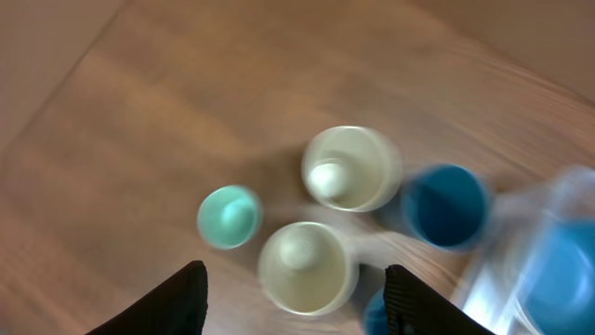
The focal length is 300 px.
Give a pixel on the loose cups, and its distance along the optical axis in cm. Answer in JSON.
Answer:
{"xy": [349, 167], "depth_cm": 45.6}

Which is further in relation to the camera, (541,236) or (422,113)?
(422,113)

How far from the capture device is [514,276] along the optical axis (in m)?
0.346

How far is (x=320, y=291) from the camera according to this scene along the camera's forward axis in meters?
0.365

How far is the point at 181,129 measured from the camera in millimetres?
493

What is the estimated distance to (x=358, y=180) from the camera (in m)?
0.446

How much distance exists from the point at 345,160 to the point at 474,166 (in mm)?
226

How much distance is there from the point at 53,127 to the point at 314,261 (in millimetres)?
476

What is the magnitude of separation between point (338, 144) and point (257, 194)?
0.169 meters

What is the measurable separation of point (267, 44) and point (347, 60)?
0.462 ft

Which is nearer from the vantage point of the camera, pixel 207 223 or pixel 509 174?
pixel 207 223

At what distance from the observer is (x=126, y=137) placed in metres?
0.489

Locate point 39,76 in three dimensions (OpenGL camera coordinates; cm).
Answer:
(-43.7, 15.4, -50.2)

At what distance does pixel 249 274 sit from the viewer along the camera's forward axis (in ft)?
1.508

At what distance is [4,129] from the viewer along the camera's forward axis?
48.7cm

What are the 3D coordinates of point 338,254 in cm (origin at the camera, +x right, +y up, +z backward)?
(5.5, -12.0, -42.3)

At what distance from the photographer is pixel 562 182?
355 mm

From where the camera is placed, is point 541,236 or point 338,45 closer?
point 541,236
